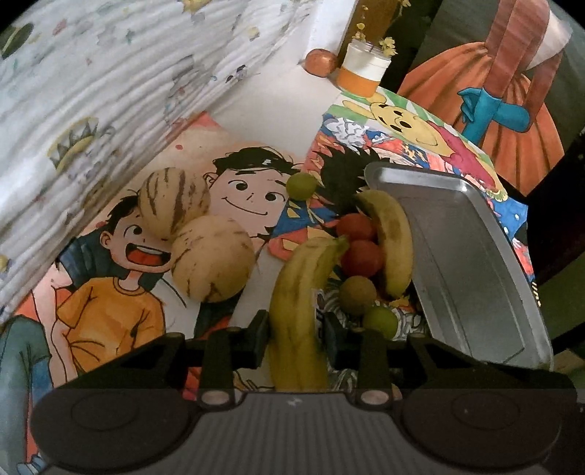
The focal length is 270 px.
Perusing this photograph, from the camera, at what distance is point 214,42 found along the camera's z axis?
0.546ft

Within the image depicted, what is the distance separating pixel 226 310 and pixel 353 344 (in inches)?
3.66

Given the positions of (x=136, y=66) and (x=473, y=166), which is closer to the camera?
(x=136, y=66)

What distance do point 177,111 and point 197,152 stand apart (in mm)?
55

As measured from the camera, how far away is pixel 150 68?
12.4 centimetres

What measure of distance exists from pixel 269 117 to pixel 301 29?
265mm

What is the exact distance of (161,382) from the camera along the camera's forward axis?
2.41 inches

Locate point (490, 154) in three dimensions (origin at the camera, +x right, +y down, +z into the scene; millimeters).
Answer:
(635, -323, 665)

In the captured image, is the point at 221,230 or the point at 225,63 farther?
the point at 225,63

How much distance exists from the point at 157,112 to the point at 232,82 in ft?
0.39

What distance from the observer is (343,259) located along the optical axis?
198 millimetres

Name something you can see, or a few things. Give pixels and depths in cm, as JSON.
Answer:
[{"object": "banana", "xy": [296, 311], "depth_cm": 14.1}, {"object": "tray", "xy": [475, 278], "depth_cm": 24.8}, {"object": "mat", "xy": [110, 303], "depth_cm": 14.4}]

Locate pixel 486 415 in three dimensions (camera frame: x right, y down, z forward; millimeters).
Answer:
(45, 38, 43)

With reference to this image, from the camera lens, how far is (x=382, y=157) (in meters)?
0.33

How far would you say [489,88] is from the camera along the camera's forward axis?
51.6 cm

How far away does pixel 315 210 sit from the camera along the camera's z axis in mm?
240

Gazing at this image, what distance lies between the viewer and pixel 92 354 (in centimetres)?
12.3

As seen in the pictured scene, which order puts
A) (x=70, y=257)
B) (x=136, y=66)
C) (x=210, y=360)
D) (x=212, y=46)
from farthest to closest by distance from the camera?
1. (x=212, y=46)
2. (x=70, y=257)
3. (x=136, y=66)
4. (x=210, y=360)
